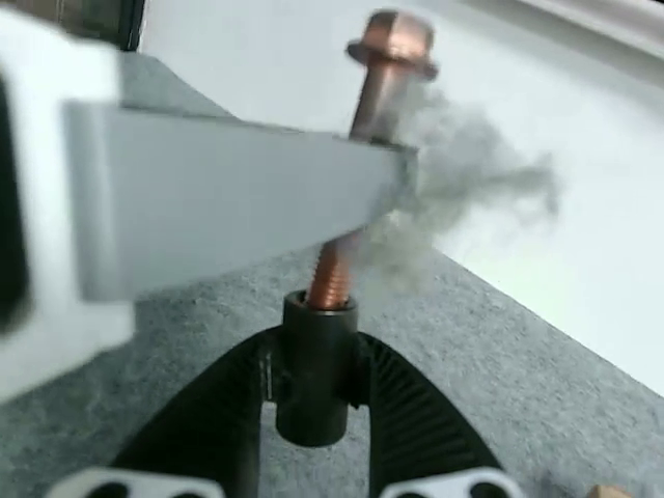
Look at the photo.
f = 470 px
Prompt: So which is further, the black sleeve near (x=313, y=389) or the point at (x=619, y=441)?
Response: The point at (x=619, y=441).

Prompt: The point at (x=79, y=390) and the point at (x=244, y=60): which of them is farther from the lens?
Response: The point at (x=244, y=60) is further.

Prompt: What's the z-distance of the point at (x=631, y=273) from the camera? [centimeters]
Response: Close to 39.8 centimetres.

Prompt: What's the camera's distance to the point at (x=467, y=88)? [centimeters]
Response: Somewhere near 43.3 centimetres.

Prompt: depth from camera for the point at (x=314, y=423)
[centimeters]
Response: Roughly 11.1 centimetres from the viewpoint.

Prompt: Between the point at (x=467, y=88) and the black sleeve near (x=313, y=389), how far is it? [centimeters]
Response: 39.0 centimetres

